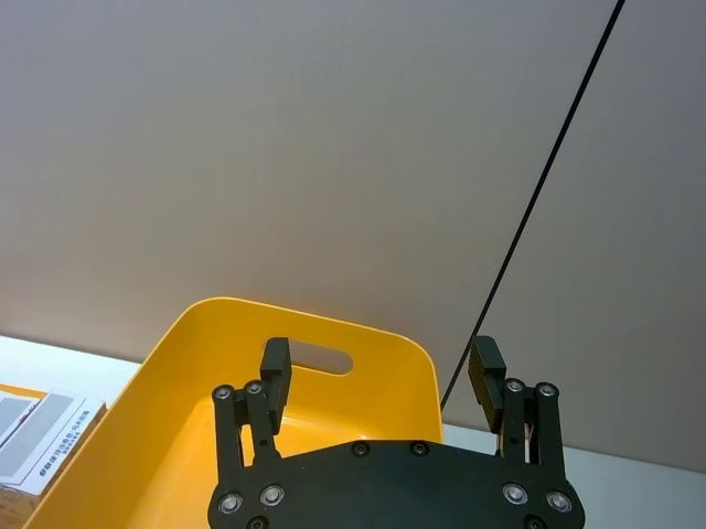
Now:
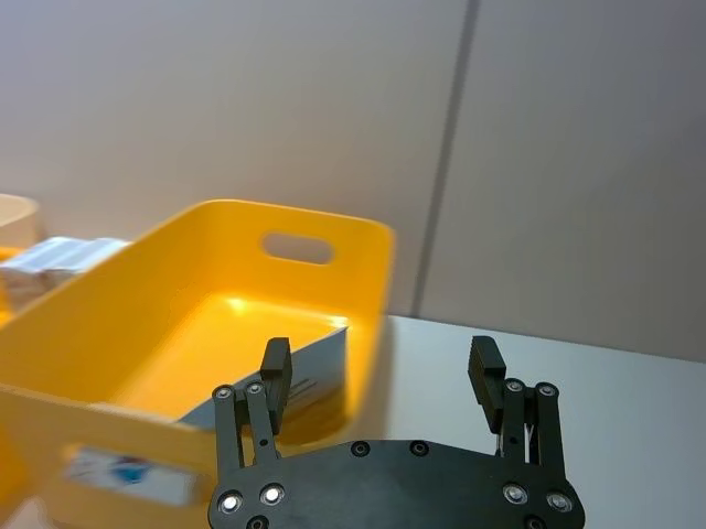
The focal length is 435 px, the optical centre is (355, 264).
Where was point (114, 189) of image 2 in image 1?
[72, 261]
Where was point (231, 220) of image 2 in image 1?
[228, 321]
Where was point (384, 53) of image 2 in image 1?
[449, 143]
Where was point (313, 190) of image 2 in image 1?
[334, 287]
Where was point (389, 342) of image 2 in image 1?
hidden
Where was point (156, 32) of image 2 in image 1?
[128, 80]
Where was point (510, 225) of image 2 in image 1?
[567, 343]
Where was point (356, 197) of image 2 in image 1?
[388, 300]
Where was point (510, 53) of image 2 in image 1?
[615, 161]
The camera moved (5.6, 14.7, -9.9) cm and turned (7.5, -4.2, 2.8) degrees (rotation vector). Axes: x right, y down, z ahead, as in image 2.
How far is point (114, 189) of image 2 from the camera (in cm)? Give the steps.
Same point in image 1: (72, 261)
Lens distortion: small
Corrected for the turn = (72, 261) rotated by (-7.5, 4.2, -2.8) degrees = (115, 330)
Shift in y = 330 − 189 = 141 px
Pixels from centre = 330 − 264 = 66 px
Depth = (focal length × move down − pixels from centre × move ahead) ÷ shift = (435 × 14.7 − 66 × (-9.9)) ÷ 141 = (6394.5 − (-653.4)) ÷ 141 = 7047.9 ÷ 141 = 50.0 cm
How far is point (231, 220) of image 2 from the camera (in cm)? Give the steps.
Same point in image 1: (228, 321)
Lens distortion: small
Corrected for the turn = (228, 321) rotated by (-7.5, 4.2, -2.8) degrees = (263, 384)
Shift in y = 384 − 220 = 164 px
Pixels from centre = 384 − 264 = 120 px
Depth = (focal length × move down − pixels from centre × move ahead) ÷ shift = (435 × 14.7 − 120 × (-9.9)) ÷ 164 = (6394.5 − (-1188)) ÷ 164 = 7582.5 ÷ 164 = 46.2 cm
